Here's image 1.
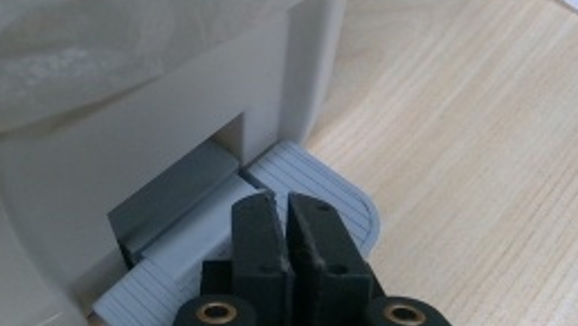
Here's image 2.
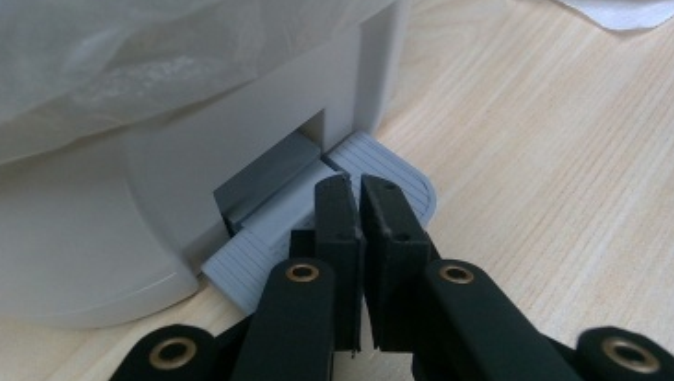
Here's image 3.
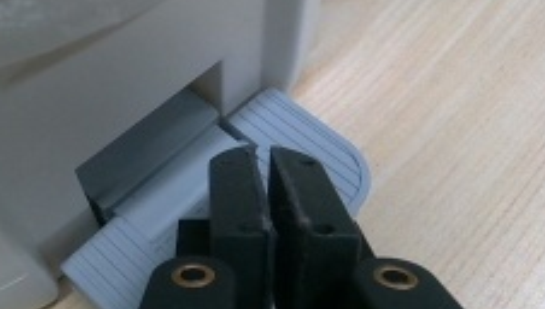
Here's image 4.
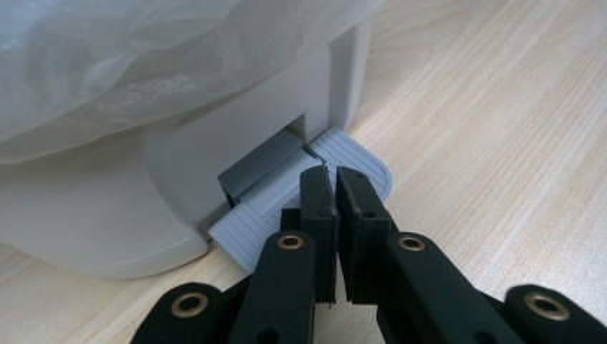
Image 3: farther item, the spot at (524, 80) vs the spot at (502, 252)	spot at (524, 80)
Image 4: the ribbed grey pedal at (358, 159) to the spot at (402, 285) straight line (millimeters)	76
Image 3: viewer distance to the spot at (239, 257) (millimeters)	74
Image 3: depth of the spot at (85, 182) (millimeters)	111
